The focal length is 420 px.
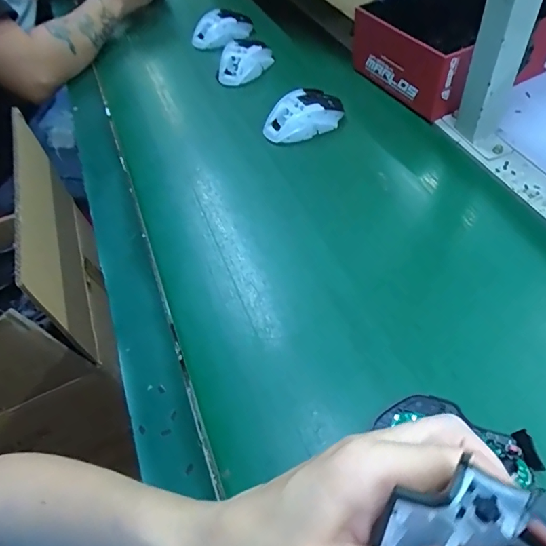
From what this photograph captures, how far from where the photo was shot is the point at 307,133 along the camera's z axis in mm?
552

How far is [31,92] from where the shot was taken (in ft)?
2.46

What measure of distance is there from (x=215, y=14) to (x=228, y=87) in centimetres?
17.0

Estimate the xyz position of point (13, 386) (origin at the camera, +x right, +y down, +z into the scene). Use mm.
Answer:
(-299, 131, 507)

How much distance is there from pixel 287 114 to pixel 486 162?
257mm

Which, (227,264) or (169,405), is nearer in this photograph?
(169,405)

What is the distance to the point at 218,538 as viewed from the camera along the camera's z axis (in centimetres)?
16.1

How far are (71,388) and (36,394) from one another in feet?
0.13

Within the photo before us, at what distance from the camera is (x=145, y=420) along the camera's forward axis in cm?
36.8

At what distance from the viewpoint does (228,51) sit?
637 mm

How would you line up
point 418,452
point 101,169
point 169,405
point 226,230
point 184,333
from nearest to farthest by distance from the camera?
point 418,452 < point 169,405 < point 184,333 < point 226,230 < point 101,169

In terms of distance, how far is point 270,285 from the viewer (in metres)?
0.43

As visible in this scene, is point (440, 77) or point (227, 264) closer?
point (227, 264)

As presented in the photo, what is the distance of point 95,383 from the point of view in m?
0.56

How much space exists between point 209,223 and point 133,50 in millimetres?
447

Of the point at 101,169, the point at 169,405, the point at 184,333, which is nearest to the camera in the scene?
the point at 169,405

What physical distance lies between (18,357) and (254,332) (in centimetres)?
26.2

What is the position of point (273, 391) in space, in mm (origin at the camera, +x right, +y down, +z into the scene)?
(1, 107, 388)

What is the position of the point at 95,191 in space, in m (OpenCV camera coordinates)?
(-0.223, -0.103, 0.540)

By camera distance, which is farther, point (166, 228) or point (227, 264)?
point (166, 228)

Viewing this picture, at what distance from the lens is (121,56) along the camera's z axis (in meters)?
0.72

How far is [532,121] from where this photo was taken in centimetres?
53.3

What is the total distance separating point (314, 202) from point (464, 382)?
25.6 cm
